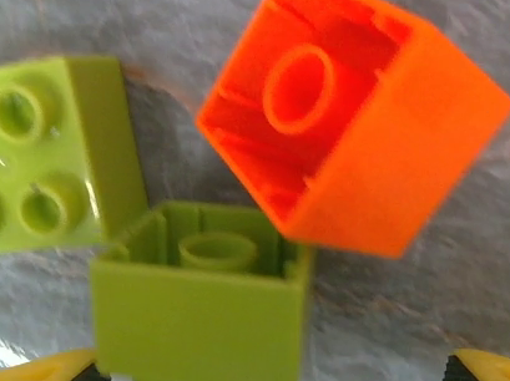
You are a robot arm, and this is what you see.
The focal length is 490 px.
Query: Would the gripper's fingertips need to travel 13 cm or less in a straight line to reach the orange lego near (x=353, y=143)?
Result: yes
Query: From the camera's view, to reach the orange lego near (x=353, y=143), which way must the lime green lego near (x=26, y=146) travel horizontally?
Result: right
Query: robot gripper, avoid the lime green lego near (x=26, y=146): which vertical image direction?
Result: down
